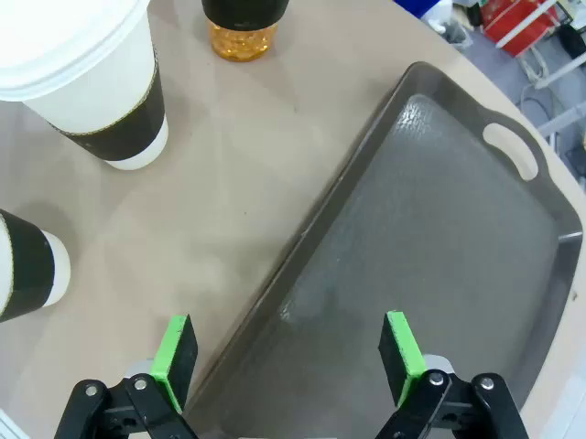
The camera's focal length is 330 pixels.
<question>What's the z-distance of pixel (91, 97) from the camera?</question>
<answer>The depth is 4.6 in.</answer>
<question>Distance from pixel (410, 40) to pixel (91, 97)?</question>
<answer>Close to 12.6 in.</answer>
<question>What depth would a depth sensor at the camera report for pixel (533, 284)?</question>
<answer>Roughly 11.5 in.</answer>
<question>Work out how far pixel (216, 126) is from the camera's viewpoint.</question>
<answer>Roughly 10.0 in from the viewpoint.</answer>
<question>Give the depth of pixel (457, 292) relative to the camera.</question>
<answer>Estimated at 10.7 in.</answer>
